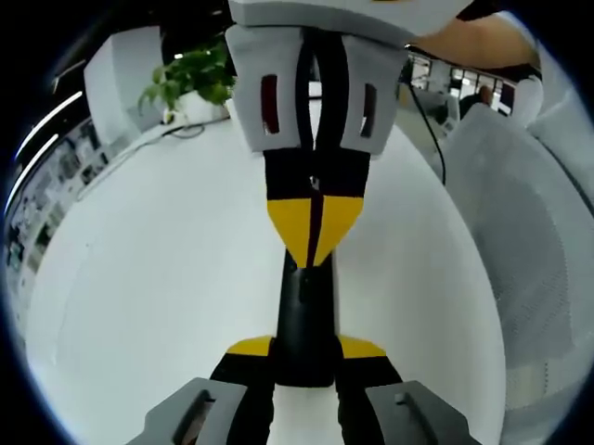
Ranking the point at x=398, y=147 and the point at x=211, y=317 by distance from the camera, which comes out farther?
the point at x=398, y=147
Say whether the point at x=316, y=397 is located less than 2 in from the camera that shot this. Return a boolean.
false
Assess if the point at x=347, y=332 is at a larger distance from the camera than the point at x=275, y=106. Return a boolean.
true
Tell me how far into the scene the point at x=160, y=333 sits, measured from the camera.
about 4.8 in
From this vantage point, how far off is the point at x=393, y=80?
about 2.5 in
